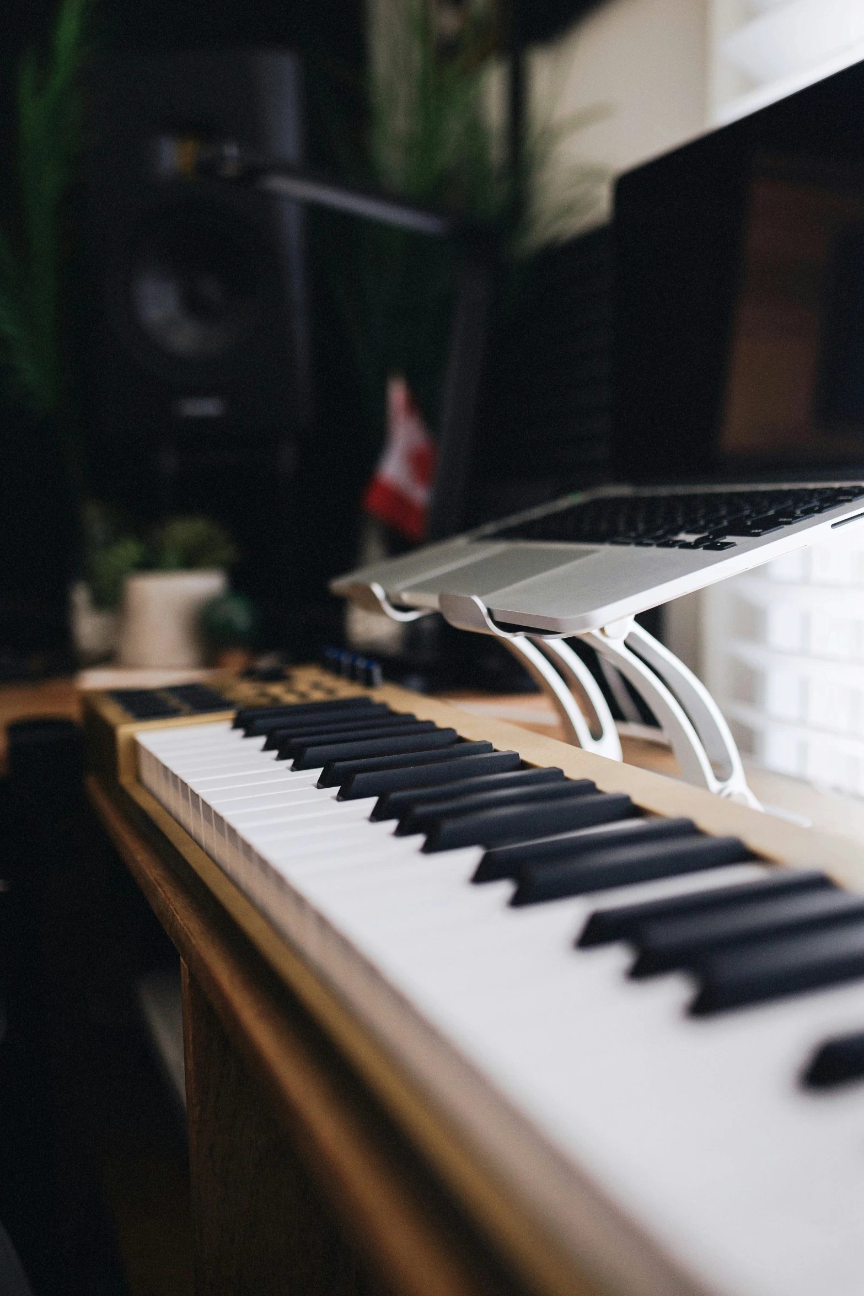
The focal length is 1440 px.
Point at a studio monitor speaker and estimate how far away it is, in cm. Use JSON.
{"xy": [196, 298], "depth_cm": 132.2}
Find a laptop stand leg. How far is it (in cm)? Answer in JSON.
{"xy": [677, 708], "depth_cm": 69.7}
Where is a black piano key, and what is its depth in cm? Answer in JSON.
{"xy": [696, 903], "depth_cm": 48.6}
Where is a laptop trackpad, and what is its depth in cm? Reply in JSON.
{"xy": [504, 568], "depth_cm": 76.0}
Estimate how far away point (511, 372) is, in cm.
134.8
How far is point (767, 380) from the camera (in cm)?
77.8
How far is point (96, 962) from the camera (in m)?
1.03
